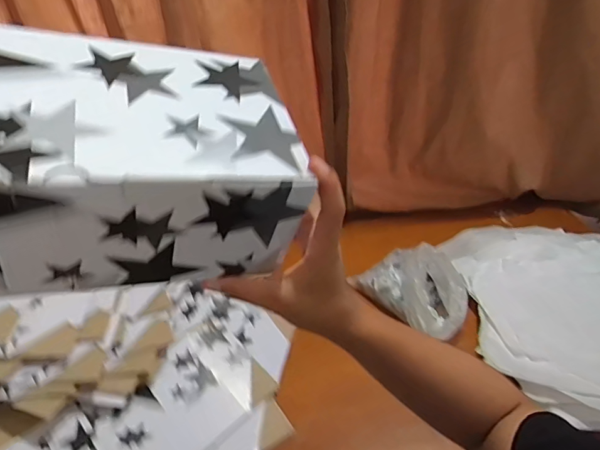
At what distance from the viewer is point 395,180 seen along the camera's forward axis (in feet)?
3.862

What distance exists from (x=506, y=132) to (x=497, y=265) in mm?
340

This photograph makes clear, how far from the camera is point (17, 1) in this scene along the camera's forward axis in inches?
31.80

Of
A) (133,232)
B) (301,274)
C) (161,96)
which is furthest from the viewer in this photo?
(301,274)

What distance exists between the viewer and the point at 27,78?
0.253 meters

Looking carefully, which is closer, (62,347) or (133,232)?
(133,232)

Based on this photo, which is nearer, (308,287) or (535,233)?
(308,287)

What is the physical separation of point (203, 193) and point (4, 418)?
0.687m

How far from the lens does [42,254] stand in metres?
0.244

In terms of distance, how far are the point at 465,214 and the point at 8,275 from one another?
115.0 cm

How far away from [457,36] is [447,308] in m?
0.553

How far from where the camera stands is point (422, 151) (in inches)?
43.74

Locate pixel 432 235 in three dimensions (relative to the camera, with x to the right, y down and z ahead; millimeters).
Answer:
(380, 32, 1236)

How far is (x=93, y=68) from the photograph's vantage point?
0.276 m

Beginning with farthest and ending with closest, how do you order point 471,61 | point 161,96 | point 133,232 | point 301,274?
point 471,61 → point 301,274 → point 161,96 → point 133,232

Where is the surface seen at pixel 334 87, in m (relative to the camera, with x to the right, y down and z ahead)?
(0.073, -0.294, 0.913)

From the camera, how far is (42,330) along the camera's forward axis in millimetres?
699

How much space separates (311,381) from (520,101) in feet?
2.594

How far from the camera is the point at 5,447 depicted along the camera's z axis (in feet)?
2.130

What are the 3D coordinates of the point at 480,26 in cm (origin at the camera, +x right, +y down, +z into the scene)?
(36.8, -40.5, 88.0)

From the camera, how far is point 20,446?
2.130 ft

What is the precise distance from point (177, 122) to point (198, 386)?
60.5cm
